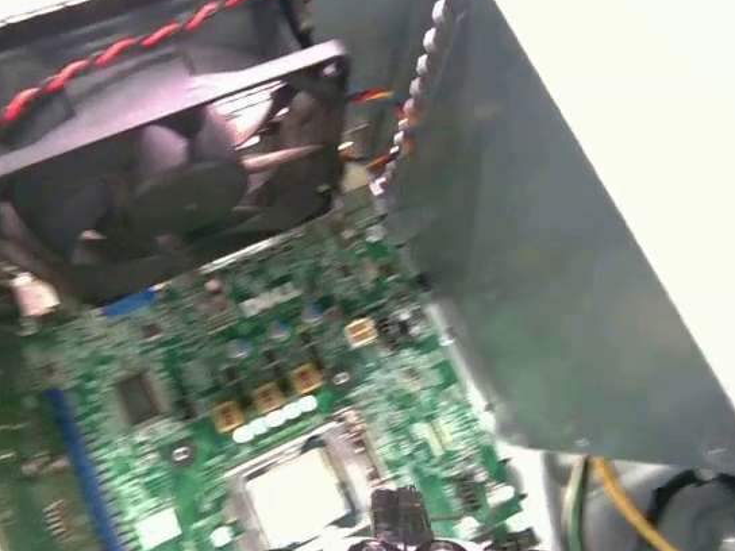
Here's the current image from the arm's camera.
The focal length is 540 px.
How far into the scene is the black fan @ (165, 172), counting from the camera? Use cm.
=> Somewhere near 13.3cm.
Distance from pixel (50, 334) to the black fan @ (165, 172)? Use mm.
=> The distance is about 134mm.
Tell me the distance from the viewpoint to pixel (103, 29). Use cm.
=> 10.8cm.
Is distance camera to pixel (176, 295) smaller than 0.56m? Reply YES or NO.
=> YES.
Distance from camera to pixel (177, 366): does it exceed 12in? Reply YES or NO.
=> NO.
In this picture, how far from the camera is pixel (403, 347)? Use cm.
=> 24.0cm or so.
